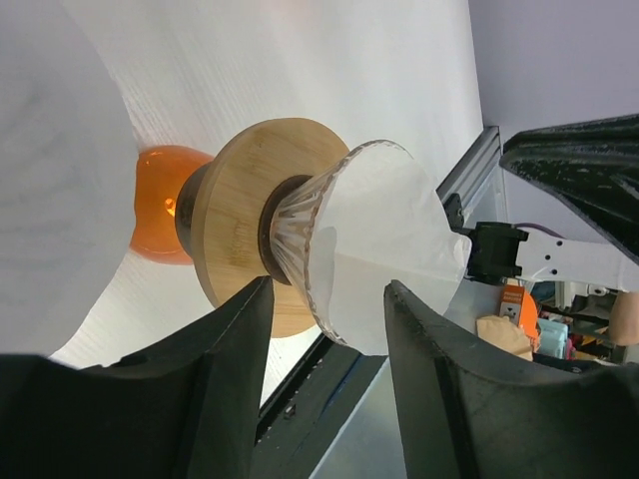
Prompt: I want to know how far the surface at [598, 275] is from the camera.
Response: approximately 44.7 centimetres

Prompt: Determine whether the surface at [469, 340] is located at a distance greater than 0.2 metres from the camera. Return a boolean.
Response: false

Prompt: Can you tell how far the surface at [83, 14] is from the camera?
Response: approximately 24.0 centimetres

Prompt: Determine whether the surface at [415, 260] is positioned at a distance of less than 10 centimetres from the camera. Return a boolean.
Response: false

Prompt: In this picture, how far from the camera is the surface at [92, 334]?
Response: approximately 27.2 centimetres

